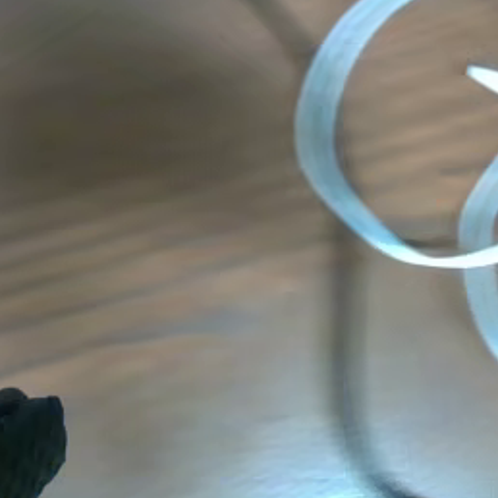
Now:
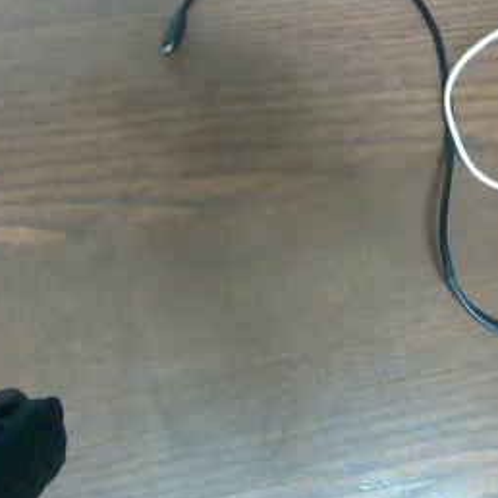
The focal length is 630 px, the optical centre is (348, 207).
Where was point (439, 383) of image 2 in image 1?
out of view
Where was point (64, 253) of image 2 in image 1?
out of view
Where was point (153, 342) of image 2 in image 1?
out of view
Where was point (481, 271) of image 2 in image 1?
[441, 425]
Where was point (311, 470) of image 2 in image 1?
out of view
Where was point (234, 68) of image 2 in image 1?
out of view
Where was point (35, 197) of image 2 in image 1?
out of view
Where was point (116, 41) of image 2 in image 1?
out of view
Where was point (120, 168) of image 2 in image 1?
out of view
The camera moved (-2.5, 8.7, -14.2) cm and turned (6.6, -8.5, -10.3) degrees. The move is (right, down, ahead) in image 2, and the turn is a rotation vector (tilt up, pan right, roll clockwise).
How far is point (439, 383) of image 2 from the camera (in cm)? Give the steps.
Same point in image 1: out of view, so can't triangulate
Depth ≈ 35.6 cm
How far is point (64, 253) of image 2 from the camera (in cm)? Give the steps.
Same point in image 1: out of view, so can't triangulate
Depth ≈ 35.5 cm
